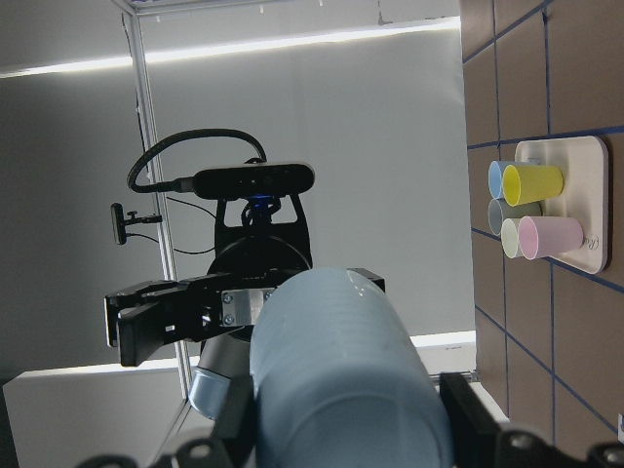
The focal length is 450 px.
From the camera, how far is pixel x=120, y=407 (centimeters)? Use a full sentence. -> The estimated depth of pixel x=120, y=407 from the camera is 257.4 centimeters.
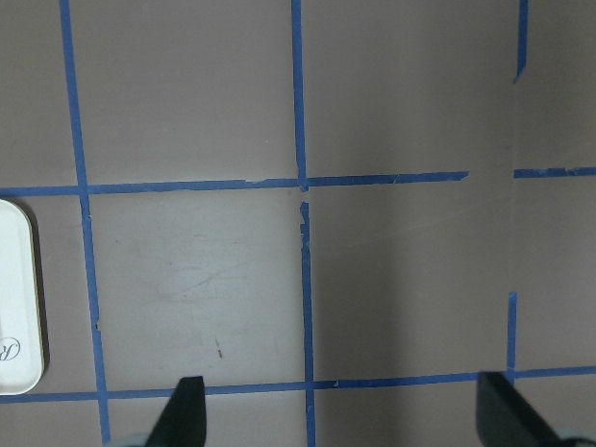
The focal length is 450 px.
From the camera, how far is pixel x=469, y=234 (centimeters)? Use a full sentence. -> The estimated depth of pixel x=469, y=234 from the camera is 50.9 centimeters.
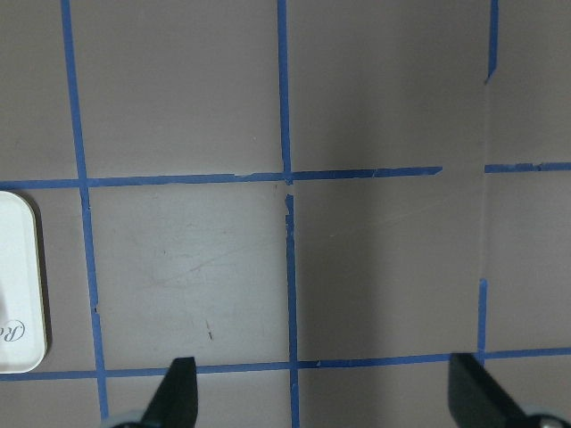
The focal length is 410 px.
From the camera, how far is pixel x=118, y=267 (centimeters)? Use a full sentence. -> The estimated depth of pixel x=118, y=267 from the camera is 50.3 centimeters.
